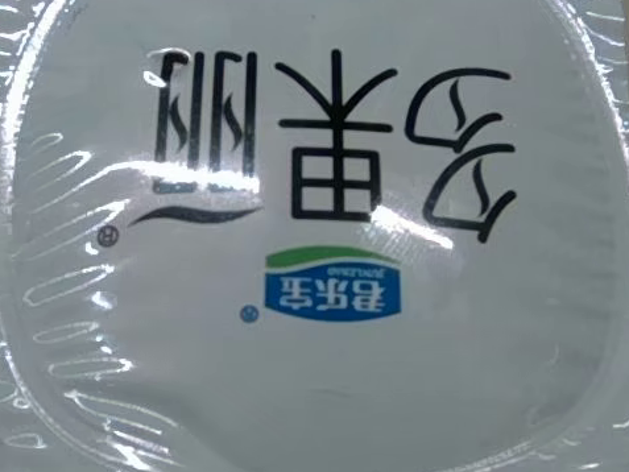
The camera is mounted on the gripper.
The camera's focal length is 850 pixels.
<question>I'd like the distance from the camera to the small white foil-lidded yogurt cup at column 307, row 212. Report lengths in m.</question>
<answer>roughly 0.08 meters</answer>
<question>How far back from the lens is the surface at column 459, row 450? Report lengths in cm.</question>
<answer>roughly 8 centimeters</answer>
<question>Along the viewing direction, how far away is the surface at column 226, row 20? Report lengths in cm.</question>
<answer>roughly 9 centimeters</answer>
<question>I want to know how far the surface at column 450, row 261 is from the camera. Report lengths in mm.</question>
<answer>roughly 81 millimeters</answer>
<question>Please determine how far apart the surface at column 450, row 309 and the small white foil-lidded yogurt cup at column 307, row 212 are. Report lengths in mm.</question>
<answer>roughly 16 millimeters</answer>
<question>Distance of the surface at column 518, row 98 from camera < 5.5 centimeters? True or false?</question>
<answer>false</answer>
